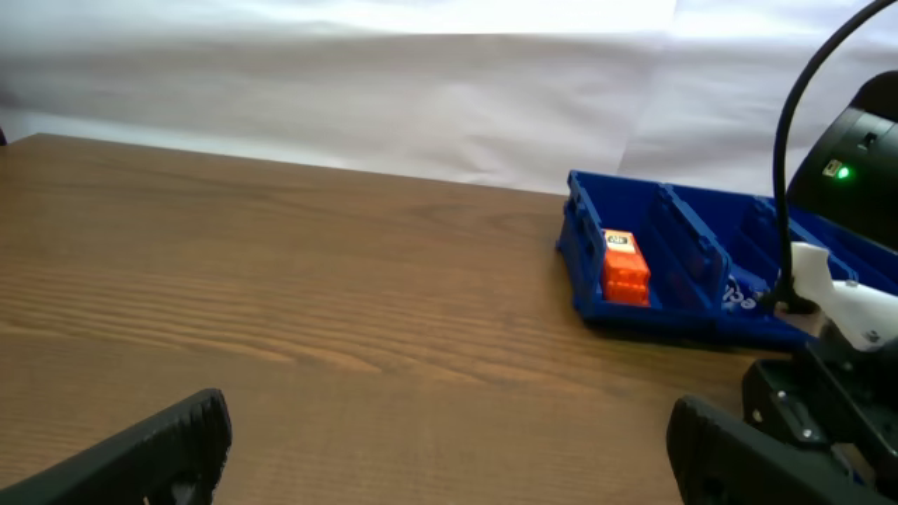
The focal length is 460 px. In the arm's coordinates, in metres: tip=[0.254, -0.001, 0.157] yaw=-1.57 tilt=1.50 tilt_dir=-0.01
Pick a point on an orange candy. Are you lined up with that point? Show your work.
Orange candy: pixel (626, 267)
Spot straight below the gripper: below the picture
Gap right in the picture ≈ 0.161 m
Gap up in the picture ≈ 0.278 m
Picture right, in the arm's axes = (cos(yaw), sin(yaw)) = (cos(-1.57), sin(-1.57)) = (0.001, -1.000)
Picture up, in the arm's axes = (-sin(yaw), cos(yaw)) = (1.000, 0.001)
Move = gap right · picture right + gap up · picture up = 0.161 · (0.001, -1.000) + 0.278 · (1.000, 0.001) = (0.278, -0.161) m
Target = tip + move = (0.254, -0.001) + (0.278, -0.161) = (0.532, -0.162) m
Distance to move = √(0.278² + (-0.161)²) = 0.321 m
Lined up (within 0.02 m)? 0.321 ≥ 0.02, so no
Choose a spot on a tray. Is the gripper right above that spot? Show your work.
Tray: pixel (674, 316)
Spot straight below the gripper: below the picture
Gap right in the picture ≈ 0.193 m
Gap up in the picture ≈ 0.236 m
Picture right, in the arm's axes = (cos(yaw), sin(yaw)) = (cos(-1.57), sin(-1.57)) = (0.001, -1.000)
Picture up, in the arm's axes = (-sin(yaw), cos(yaw)) = (1.000, 0.001)
Move = gap right · picture right + gap up · picture up = 0.193 · (0.001, -1.000) + 0.236 · (1.000, 0.001) = (0.236, -0.193) m
Target = tip + move = (0.254, -0.001) + (0.236, -0.193) = (0.490, -0.194) m
Distance to move = √(0.236² + (-0.193)²) = 0.305 m
Lined up (within 0.02 m)? 0.305 ≥ 0.02, so no
